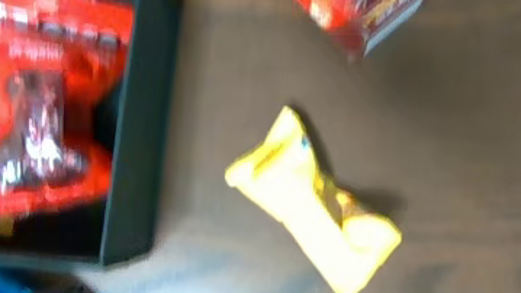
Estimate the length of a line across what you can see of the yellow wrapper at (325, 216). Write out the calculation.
Actual span ≈ 11.6 cm
Edge pixels: (260, 146), (375, 271)
Span in the image = sqrt((375 - 260)^2 + (271 - 146)^2) = 170 px
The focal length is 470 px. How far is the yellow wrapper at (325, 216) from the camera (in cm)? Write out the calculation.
Depth = focal length * actual span / span in the image = 470 * 11.6 / 170 = 32.1 cm
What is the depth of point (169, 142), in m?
0.343
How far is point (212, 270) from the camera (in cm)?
33.1
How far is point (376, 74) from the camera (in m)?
0.355
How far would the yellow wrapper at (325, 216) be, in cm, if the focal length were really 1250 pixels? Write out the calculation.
Depth = focal length * actual span / span in the image = 1250 * 11.6 / 170 = 85.3 cm
